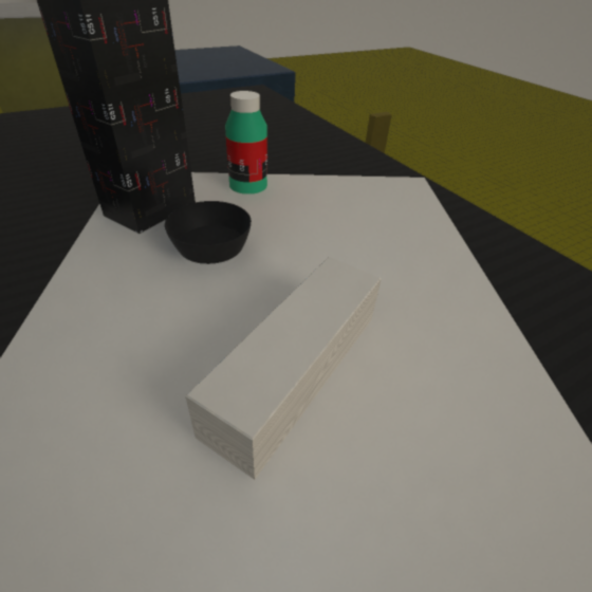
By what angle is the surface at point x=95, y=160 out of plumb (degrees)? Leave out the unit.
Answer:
0
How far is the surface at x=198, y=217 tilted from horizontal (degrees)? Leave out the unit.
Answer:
70
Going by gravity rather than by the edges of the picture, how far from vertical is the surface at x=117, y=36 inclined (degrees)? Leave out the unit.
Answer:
0
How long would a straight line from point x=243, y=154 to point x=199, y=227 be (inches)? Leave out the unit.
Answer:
4
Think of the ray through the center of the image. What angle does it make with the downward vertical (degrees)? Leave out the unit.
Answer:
48
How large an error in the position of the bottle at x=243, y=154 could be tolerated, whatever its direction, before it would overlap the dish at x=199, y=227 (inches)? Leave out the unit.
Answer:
3
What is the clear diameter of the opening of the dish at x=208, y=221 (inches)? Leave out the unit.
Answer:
3
